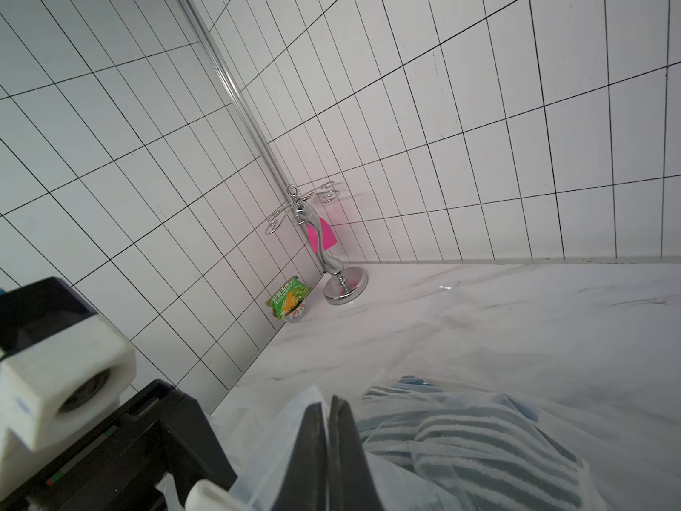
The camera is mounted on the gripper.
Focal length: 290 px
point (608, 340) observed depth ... 46.5 centimeters
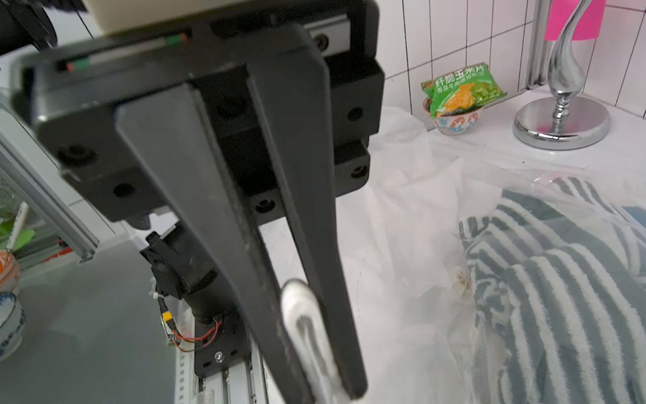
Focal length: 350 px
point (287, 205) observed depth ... 8.6 centimeters
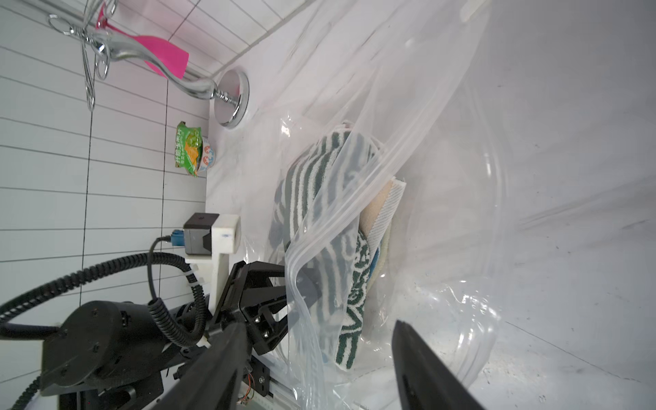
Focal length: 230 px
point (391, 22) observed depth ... 37.7 centimeters
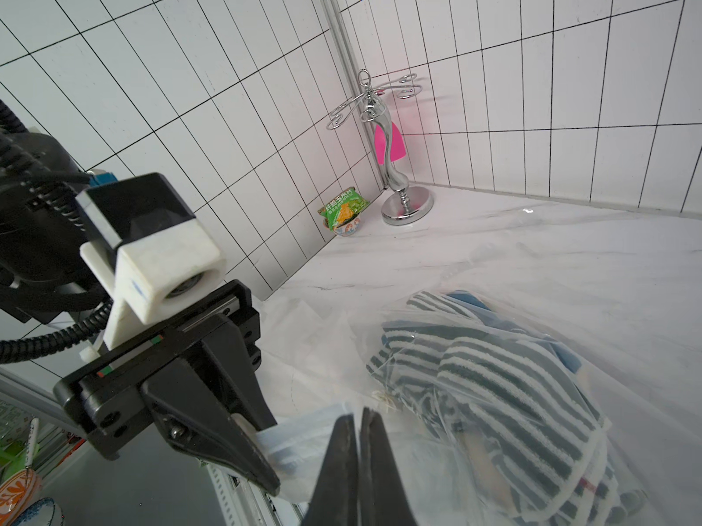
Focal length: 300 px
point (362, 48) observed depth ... 81.3 centimeters
